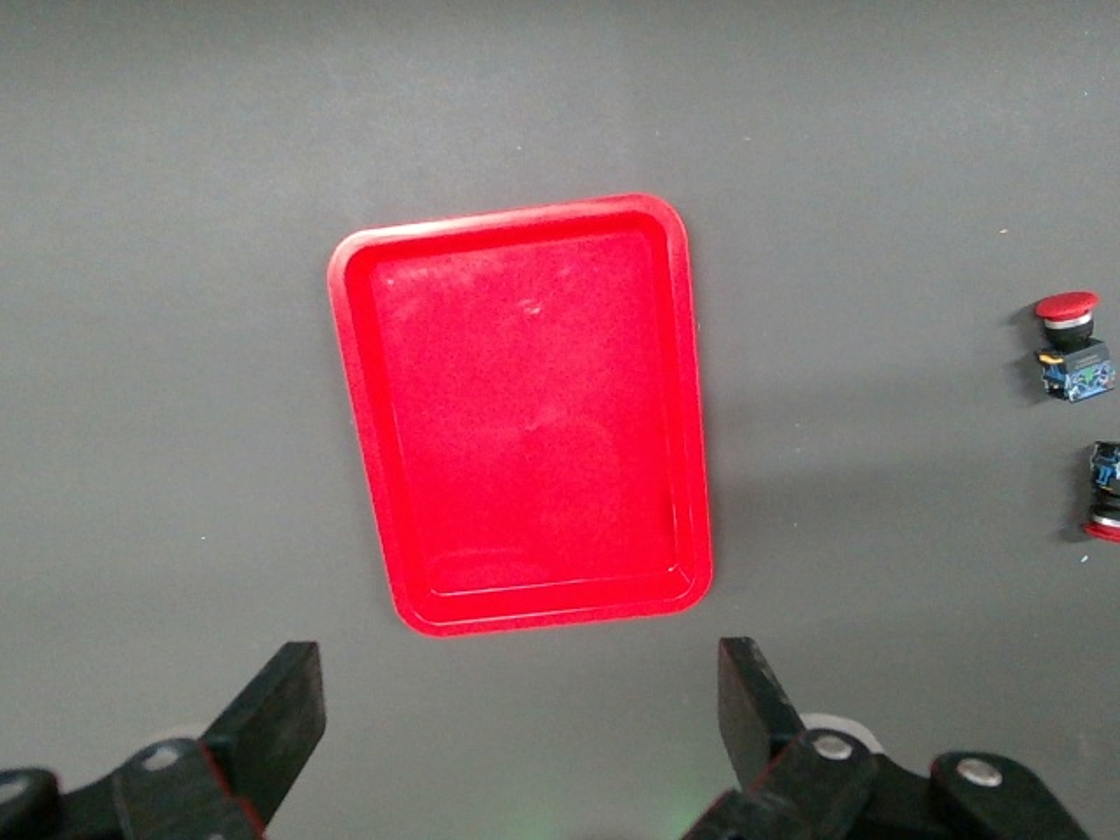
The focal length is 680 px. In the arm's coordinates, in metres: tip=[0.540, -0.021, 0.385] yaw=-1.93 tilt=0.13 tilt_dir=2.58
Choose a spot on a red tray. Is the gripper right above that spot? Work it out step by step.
Red tray: pixel (525, 412)
Where the gripper would land: (565, 400)
Gap right in the image ~ -0.031 m
Gap up in the image ~ -0.008 m
Image right, in the arm's axes = (cos(yaw), sin(yaw)) = (cos(-1.93), sin(-1.93)) = (-0.352, -0.936)
Image up, in the arm's axes = (-sin(yaw), cos(yaw)) = (0.936, -0.352)
Move = gap right * image right + gap up * image up = -0.031 * (-0.352, -0.936) + (-0.008) * (0.936, -0.352) = (0.003, 0.032) m
Goal = tip + move = (0.540, -0.021) + (0.003, 0.032) = (0.543, 0.011) m
Distance to move = sqrt(0.003**2 + 0.032**2) = 0.032 m
Lined up (within 0.02 m)? 0.032 >= 0.02, so no
